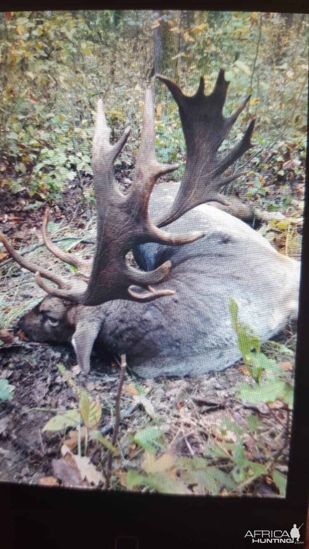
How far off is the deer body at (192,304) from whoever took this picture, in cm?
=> Roughly 104.9 centimetres
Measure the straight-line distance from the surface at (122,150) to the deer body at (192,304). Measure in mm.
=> Roughly 361 millimetres
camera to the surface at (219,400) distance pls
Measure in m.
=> Roughly 1.020 metres
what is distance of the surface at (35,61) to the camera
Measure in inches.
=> Roughly 39.3 inches
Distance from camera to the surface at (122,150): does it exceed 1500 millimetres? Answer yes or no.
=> No
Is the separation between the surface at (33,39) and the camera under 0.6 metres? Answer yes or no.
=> No
